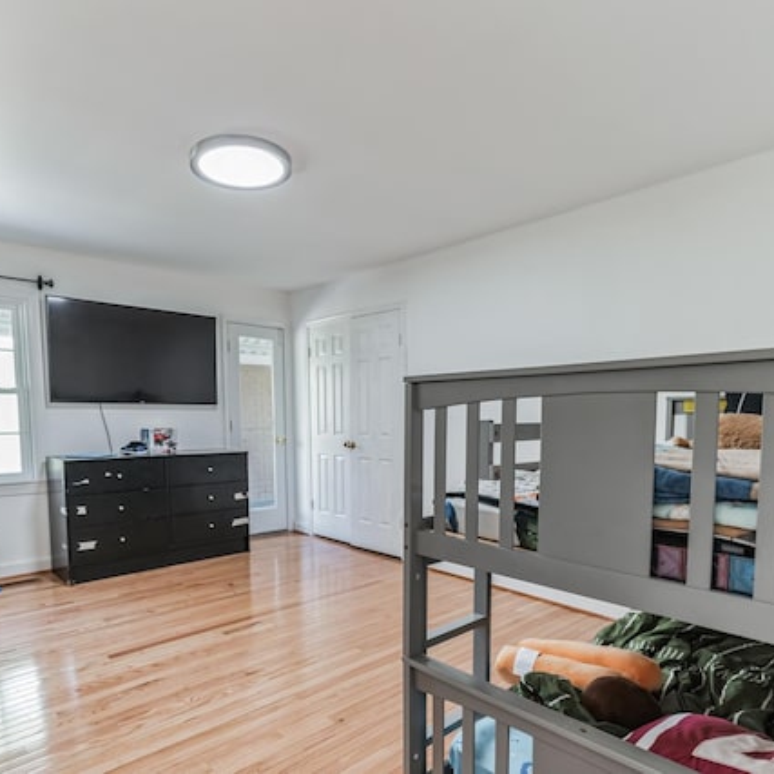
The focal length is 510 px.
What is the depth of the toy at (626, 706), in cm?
114.6
